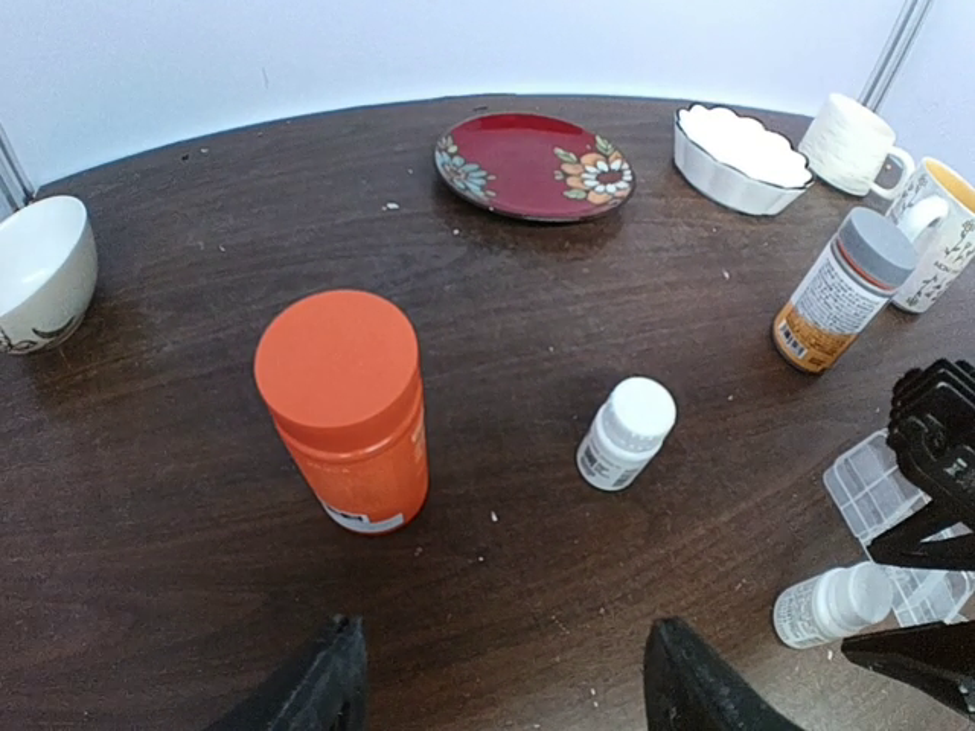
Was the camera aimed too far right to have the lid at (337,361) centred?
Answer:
yes
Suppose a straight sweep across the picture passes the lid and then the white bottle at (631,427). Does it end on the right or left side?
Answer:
right
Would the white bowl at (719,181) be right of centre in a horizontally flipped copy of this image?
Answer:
no
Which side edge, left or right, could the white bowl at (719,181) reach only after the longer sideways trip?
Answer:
left
